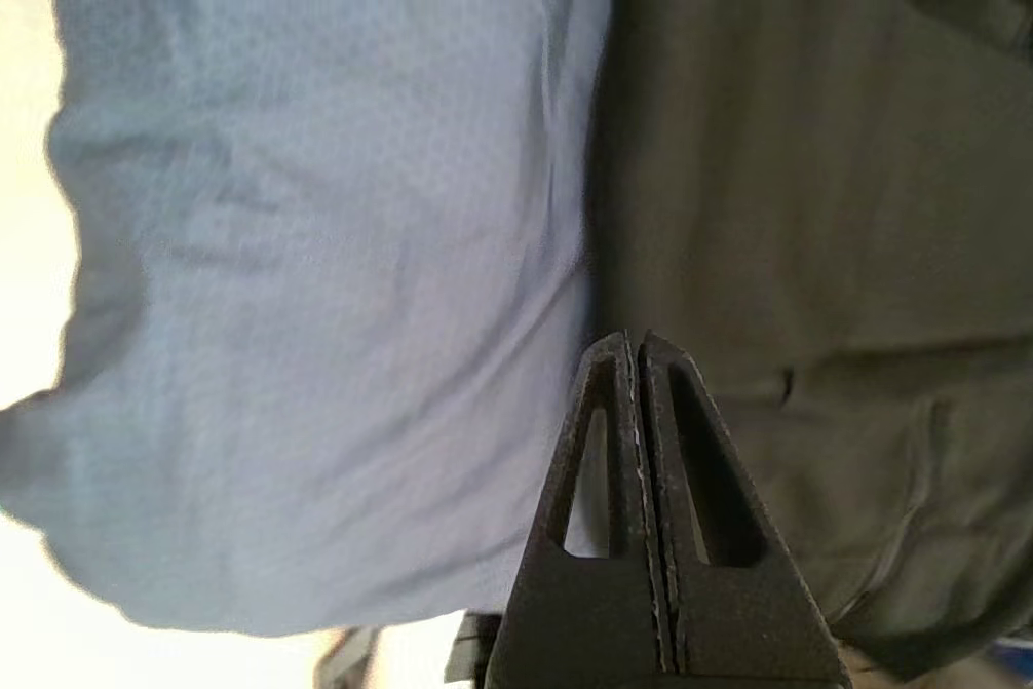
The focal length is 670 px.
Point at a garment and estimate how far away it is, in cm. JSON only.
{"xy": [271, 465], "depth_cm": 31.9}
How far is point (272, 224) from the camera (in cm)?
28.1
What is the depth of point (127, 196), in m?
0.27
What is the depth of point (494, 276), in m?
0.32
